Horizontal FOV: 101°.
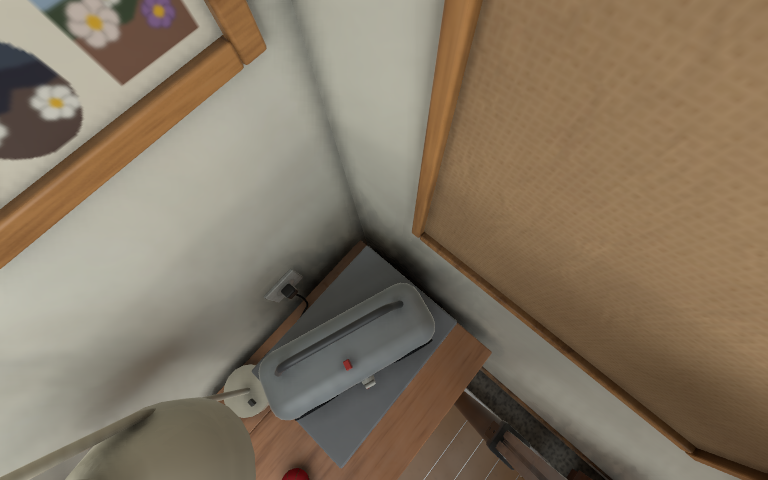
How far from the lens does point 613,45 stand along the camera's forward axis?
0.461ft

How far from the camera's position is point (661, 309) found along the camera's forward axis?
25.5cm

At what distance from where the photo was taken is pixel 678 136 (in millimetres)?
150

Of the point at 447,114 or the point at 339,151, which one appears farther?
the point at 339,151

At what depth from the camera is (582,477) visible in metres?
1.29

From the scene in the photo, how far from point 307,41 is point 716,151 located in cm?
34.7

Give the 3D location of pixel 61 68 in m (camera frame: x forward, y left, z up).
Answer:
(0.201, 0.204, 0.108)

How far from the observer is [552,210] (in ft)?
0.84

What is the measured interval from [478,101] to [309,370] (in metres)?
0.48

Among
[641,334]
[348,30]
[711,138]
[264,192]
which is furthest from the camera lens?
[264,192]

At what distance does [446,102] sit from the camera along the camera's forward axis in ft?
0.75

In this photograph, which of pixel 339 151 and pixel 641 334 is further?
pixel 339 151

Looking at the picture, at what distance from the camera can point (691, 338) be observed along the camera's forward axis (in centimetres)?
25.6

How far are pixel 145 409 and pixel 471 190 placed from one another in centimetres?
51.7

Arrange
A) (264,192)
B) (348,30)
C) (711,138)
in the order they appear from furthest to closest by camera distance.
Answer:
(264,192)
(348,30)
(711,138)

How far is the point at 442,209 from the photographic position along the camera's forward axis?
1.325 feet

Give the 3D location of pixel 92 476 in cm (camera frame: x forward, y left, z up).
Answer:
(35.0, 32.1, -26.1)

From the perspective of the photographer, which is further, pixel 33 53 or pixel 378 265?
pixel 378 265

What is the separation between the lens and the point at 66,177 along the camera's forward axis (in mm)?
232

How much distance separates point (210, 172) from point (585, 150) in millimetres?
359

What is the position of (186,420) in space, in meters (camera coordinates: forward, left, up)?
(0.434, 0.270, -0.247)

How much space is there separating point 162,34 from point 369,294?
1.801ft

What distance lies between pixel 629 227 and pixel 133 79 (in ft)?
1.21
